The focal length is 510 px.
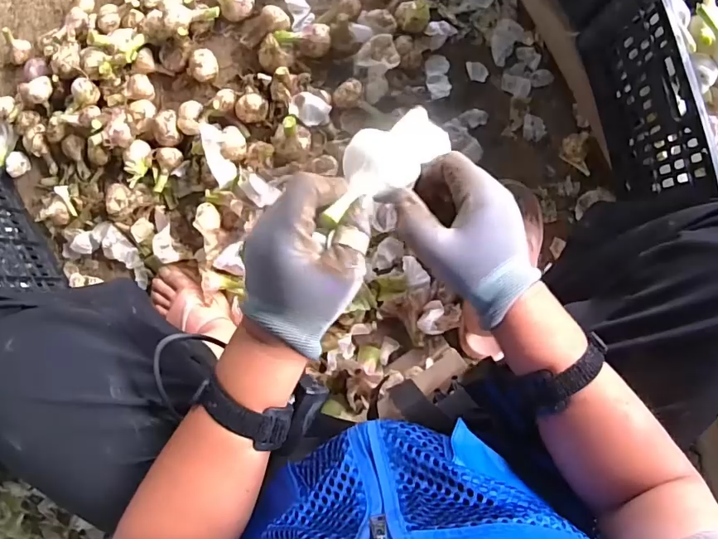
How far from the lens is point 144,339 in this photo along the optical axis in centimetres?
43.4

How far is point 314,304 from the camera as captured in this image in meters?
0.335

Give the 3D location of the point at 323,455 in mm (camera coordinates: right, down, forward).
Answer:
(-27, 136, 353)

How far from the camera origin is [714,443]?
2.241 feet

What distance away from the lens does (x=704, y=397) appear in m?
0.348

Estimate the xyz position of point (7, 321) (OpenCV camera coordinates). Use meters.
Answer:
(-0.276, 0.051, 0.331)

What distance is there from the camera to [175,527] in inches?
12.09

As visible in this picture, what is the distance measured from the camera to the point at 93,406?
357 millimetres

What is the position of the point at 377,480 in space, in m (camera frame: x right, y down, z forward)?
(0.011, 0.140, 0.316)

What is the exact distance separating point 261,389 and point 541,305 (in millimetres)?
209

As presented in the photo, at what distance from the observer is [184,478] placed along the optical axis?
326mm

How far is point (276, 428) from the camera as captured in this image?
0.358 meters

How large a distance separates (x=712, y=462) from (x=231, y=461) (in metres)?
0.834

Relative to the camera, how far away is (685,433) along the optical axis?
36.0 centimetres
